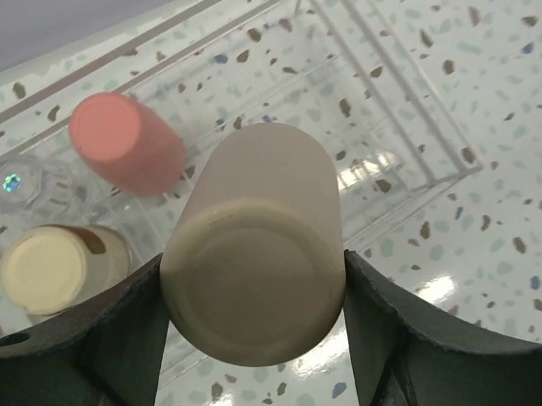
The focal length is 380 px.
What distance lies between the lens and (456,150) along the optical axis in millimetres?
439

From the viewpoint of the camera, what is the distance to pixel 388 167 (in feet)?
1.422

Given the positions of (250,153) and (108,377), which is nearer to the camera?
(108,377)

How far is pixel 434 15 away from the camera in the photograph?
45.9 centimetres

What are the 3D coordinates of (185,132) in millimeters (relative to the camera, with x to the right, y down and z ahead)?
(-96, -80, 429)

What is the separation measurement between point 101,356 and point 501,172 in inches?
18.88

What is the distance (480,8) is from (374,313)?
519mm

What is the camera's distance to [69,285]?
279mm

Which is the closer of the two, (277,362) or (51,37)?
(277,362)

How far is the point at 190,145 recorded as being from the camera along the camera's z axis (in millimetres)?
427

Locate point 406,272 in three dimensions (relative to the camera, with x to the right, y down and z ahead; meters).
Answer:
(0.152, 0.078, 0.420)

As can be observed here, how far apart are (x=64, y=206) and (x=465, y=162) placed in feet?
1.406

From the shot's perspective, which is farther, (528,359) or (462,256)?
(462,256)

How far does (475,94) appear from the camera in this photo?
1.474 ft

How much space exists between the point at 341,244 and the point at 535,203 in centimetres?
42.5

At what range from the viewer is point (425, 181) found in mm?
433

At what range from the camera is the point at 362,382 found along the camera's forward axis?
0.113 metres

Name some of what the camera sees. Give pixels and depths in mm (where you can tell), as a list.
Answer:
- tiny clear cup (18, 182)
- larger beige cup (256, 250): 115 mm
- coral-red cup (125, 143): 270 mm
- tan-based steel cup (52, 269): 280 mm
- dish rack (392, 85): 446 mm
